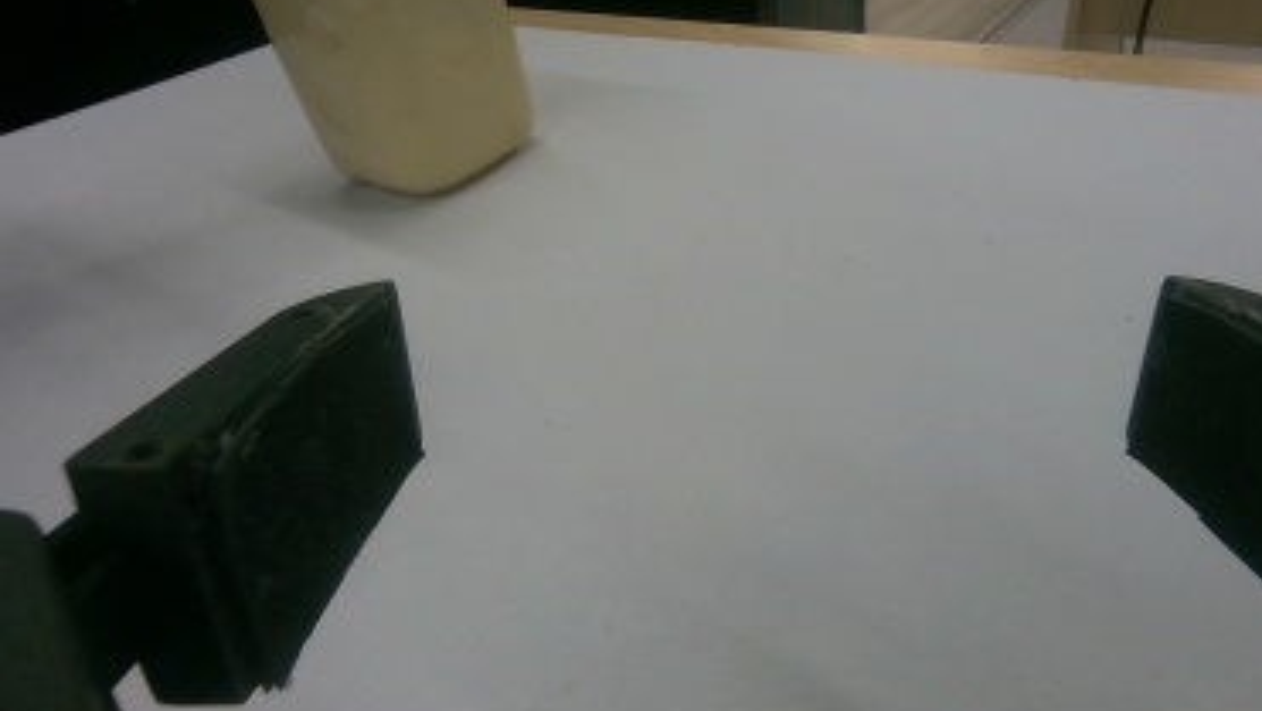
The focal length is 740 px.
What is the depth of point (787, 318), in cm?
24.3
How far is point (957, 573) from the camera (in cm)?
16.3
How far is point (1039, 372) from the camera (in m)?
0.209
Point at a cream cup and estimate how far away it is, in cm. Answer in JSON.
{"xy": [389, 49], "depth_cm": 29.8}
